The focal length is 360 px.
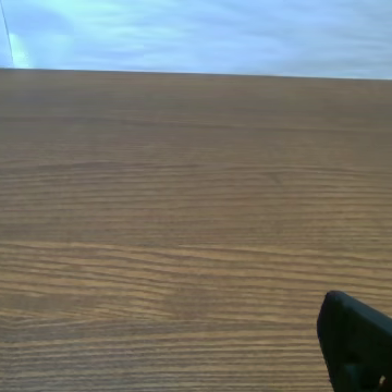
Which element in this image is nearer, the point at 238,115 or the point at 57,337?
the point at 57,337

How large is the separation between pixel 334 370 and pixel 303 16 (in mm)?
599

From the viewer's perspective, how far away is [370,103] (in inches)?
23.45

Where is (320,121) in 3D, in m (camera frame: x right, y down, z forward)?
(0.172, -0.105, 0.533)

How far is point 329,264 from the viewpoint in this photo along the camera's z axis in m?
0.327

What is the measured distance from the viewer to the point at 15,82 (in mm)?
533

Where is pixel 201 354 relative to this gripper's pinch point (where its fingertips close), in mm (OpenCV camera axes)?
(18, 78, 149)

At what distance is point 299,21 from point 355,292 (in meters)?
0.450

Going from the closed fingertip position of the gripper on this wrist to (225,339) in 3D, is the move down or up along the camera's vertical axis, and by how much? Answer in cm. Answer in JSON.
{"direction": "down", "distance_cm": 7.1}

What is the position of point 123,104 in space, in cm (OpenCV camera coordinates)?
(-10.7, -13.5, 51.4)

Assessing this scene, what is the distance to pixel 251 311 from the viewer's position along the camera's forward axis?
0.915 ft

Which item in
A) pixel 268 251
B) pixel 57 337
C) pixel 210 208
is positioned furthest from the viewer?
pixel 210 208

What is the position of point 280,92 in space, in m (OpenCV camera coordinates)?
(0.131, -0.163, 0.593)

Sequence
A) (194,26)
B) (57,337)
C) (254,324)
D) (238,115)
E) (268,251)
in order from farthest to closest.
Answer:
(194,26) > (238,115) > (268,251) > (254,324) > (57,337)

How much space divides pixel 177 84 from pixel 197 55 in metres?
0.067

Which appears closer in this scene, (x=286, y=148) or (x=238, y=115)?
(x=286, y=148)

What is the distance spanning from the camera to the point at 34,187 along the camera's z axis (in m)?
0.356

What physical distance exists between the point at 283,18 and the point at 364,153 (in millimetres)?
256

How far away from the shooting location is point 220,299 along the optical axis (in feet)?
0.933

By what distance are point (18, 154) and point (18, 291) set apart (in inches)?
7.76

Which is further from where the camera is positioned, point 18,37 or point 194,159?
point 18,37

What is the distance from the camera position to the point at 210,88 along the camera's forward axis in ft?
1.901

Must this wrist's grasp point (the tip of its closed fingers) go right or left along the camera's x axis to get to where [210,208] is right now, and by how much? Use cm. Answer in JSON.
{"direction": "right", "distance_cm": 2.8}

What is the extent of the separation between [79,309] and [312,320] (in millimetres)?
176

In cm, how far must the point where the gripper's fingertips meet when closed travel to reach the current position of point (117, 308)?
18.0

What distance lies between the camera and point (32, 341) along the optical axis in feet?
0.758

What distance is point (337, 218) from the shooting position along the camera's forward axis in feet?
1.238
